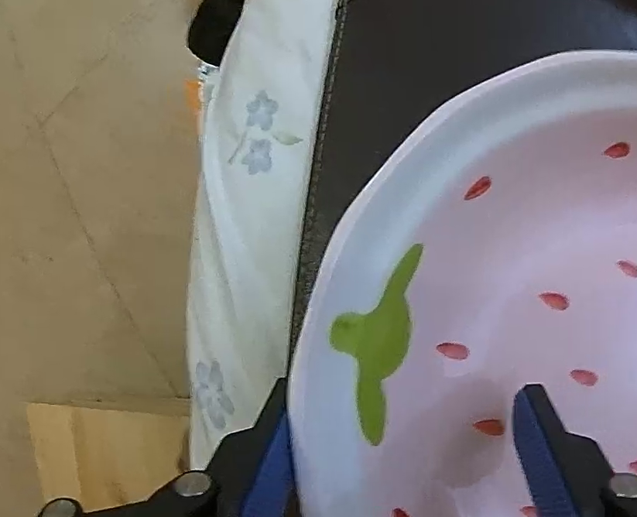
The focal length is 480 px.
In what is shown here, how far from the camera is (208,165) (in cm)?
18.7

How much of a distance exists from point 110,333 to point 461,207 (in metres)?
0.713

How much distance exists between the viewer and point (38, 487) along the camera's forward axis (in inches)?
29.11

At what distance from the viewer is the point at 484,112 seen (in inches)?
4.51

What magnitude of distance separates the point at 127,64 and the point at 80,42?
0.548ft

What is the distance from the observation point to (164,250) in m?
0.704

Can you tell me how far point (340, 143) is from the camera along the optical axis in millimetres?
167

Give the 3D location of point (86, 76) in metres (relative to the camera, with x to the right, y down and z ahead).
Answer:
(-0.456, -0.340, 0.788)

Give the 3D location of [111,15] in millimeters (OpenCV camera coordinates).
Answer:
(-431, -472, 798)

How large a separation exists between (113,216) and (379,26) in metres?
0.667

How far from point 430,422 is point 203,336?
0.299 ft

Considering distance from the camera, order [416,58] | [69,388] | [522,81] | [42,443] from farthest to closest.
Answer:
1. [69,388]
2. [42,443]
3. [416,58]
4. [522,81]

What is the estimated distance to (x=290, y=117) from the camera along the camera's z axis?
176 mm

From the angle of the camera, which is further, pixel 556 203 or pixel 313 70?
pixel 313 70

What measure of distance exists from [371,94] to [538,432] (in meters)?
0.128

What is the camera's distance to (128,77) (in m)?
0.762

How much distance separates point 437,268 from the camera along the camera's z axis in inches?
4.92

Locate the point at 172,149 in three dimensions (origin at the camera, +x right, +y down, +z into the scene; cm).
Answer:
(-23.4, -17.0, 72.0)

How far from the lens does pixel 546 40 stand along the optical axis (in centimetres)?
15.8

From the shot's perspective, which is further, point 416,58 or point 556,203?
point 416,58

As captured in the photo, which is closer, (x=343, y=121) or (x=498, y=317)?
(x=498, y=317)

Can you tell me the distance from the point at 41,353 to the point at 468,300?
84.0cm

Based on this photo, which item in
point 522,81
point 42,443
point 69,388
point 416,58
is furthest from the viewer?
point 69,388
